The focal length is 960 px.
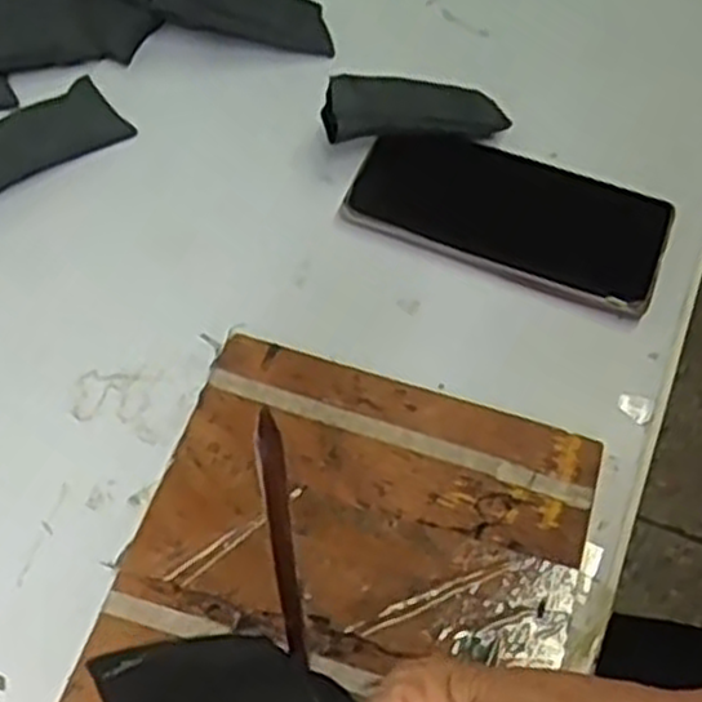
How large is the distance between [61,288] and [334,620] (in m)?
0.217

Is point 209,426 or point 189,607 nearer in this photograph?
point 189,607

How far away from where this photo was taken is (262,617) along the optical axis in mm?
372

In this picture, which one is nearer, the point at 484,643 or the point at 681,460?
the point at 484,643

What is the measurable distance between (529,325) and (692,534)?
0.873 m

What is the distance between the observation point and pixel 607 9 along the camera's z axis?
2.024 ft

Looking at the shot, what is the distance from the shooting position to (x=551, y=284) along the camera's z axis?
0.476 m

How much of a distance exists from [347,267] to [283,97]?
0.388 ft

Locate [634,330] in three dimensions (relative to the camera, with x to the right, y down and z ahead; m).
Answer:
(0.140, -0.010, 0.470)

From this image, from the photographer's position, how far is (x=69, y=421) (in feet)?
1.418

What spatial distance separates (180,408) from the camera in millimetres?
438

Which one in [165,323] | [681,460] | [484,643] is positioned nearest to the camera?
[484,643]

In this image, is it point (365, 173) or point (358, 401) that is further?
point (365, 173)

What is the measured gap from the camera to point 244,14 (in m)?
0.540

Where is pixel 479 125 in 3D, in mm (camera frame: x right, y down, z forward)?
(70, -122, 526)

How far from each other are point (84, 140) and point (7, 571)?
9.29 inches

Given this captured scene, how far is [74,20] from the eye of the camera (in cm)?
55.2

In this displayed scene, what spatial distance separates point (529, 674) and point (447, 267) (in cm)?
28.0

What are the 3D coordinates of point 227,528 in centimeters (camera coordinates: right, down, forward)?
(-5.0, 7.3, 39.3)

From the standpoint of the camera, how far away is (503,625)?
0.378 m

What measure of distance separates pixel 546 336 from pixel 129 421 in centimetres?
20.4

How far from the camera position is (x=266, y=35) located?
547 mm

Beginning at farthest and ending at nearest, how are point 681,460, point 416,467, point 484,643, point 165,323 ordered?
point 681,460
point 165,323
point 416,467
point 484,643
